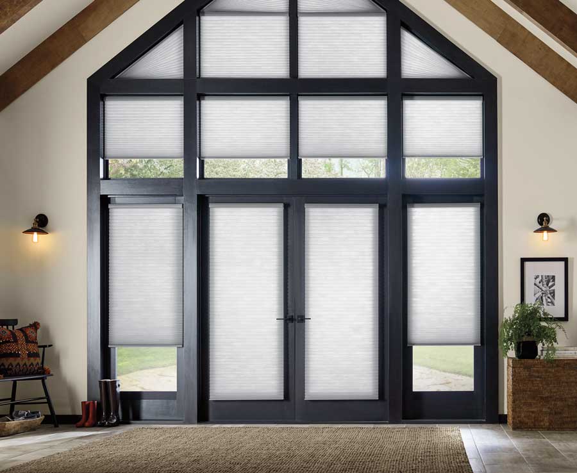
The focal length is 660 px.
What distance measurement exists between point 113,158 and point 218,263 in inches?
58.3

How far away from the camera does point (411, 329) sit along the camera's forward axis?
629 cm

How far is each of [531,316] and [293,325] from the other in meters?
2.17

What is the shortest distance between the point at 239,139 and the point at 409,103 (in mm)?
1700

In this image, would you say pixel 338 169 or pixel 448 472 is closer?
pixel 448 472

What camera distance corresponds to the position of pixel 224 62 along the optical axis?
6.46m

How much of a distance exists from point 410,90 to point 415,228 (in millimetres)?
1332

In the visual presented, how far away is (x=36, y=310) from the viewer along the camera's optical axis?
21.0ft

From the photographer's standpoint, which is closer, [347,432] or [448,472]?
[448,472]

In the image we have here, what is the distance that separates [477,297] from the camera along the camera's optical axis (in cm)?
629

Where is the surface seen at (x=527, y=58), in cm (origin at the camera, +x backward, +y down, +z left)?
(-620, -168, -226)

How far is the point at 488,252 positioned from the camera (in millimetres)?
6227

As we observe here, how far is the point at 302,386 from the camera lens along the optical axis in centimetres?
630

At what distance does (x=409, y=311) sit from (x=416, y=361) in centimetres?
50

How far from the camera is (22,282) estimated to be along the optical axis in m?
6.43

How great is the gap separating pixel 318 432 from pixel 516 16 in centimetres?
416

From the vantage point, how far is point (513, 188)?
20.5 ft

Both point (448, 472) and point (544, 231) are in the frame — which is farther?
point (544, 231)

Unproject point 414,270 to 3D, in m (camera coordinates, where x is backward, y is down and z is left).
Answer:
(-6.33, 0.32, -1.22)

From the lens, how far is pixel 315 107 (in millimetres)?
6422

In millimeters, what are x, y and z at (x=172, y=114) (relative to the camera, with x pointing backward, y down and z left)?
(-6469, -1205, 1148)
